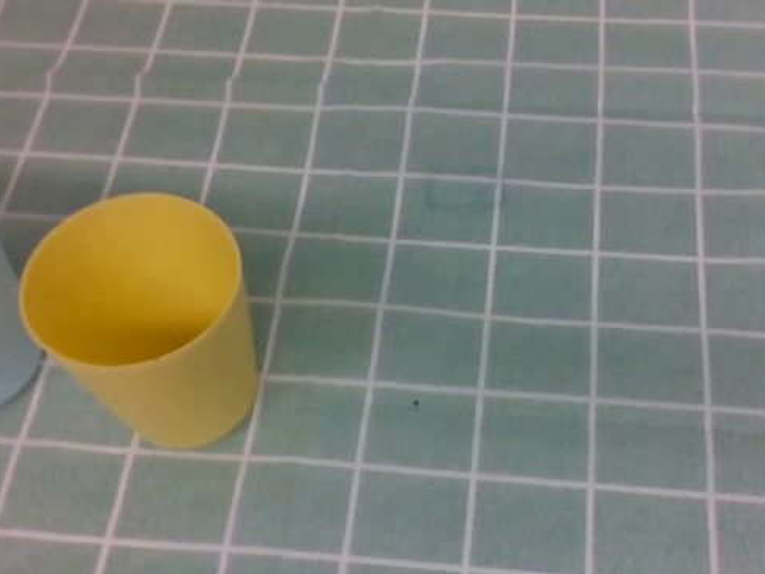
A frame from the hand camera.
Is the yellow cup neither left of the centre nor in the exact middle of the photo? No
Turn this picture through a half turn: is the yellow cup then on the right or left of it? Right
